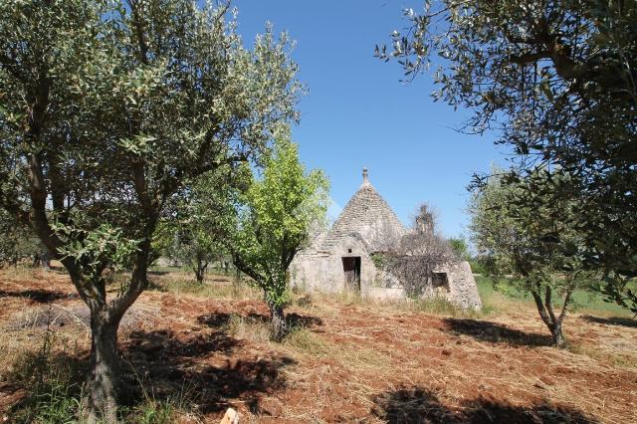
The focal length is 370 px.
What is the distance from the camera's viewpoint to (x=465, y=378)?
9000 mm

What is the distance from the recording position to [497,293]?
29047 mm

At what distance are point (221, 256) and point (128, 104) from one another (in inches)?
816

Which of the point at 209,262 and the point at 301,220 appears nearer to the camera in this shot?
the point at 301,220

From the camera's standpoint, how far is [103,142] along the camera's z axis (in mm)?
5348

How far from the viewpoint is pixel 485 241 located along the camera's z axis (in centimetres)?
1434

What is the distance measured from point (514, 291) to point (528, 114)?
3522 centimetres

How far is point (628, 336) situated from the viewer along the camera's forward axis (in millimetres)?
16828

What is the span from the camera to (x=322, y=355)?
32.7 feet

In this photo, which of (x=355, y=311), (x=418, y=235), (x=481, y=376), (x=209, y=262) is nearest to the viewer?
(x=481, y=376)

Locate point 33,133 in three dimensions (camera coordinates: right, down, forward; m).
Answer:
(-3.84, -1.05, 4.95)

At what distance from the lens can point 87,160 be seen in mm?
5316

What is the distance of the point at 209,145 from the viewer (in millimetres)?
5754

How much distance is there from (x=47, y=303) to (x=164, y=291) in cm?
597

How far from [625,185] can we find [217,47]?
5365mm

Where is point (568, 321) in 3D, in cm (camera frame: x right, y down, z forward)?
(1399, 615, 2056)

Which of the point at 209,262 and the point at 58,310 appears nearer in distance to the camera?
the point at 58,310

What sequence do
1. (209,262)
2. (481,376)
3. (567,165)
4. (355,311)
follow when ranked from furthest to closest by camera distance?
(209,262) > (355,311) > (481,376) > (567,165)

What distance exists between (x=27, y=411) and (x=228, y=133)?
523cm

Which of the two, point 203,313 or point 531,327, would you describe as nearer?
point 203,313

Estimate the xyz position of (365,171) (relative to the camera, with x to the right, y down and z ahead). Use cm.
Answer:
(332, -283, 2581)

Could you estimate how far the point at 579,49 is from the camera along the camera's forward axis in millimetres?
3984

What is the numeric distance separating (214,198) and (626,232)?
353 inches
